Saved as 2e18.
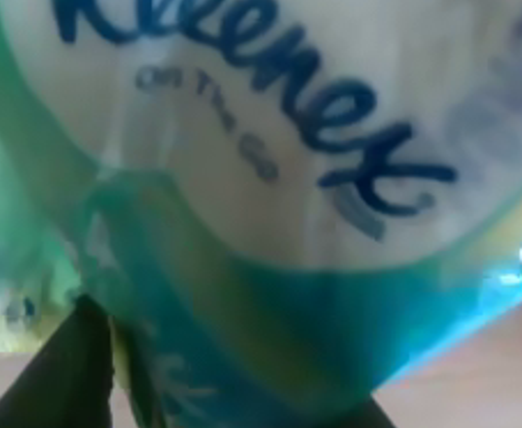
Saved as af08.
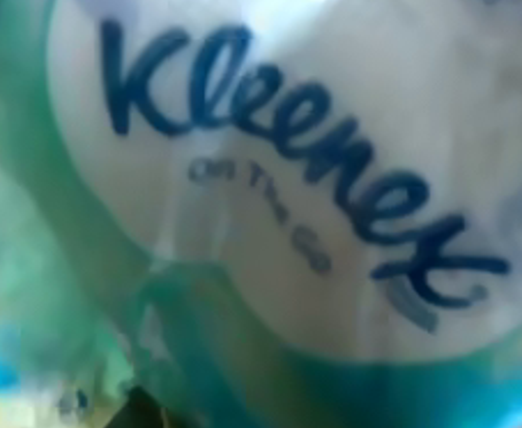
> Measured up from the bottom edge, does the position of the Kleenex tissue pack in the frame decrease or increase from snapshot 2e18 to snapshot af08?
decrease
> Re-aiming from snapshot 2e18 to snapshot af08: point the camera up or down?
up
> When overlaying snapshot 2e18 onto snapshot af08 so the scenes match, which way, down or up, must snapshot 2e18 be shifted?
down
